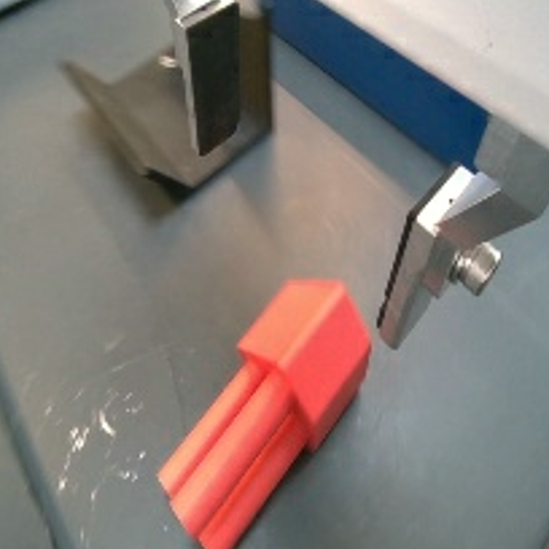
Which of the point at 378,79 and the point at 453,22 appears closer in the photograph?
the point at 453,22

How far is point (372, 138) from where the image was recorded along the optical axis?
0.319m

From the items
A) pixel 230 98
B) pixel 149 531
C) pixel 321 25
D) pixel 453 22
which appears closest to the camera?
pixel 453 22

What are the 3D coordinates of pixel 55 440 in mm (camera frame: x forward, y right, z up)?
(219, -117, -66)

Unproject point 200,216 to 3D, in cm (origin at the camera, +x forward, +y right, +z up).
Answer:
(28.8, -5.0, 2.9)

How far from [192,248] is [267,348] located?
0.342 feet

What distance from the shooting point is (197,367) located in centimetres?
23.7

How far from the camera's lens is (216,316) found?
252 millimetres

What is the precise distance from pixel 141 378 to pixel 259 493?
0.087 m

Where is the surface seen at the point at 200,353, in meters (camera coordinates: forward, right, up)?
(0.241, -0.042, -0.034)

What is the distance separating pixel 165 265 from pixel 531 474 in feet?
0.728

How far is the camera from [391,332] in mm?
136

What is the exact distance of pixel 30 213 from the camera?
11.58 inches

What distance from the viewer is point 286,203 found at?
291 mm

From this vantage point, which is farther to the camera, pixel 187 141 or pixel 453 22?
pixel 187 141

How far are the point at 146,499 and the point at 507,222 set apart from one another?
184 millimetres

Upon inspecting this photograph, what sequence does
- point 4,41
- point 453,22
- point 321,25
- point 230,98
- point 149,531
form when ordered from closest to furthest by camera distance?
point 453,22 → point 230,98 → point 149,531 → point 321,25 → point 4,41

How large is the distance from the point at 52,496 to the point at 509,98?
0.230 metres

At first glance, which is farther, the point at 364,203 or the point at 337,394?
the point at 364,203

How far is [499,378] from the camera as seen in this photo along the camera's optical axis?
0.229 metres

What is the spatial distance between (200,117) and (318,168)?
0.156 m

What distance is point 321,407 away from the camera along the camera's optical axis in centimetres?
18.3

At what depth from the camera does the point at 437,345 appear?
23.9 cm
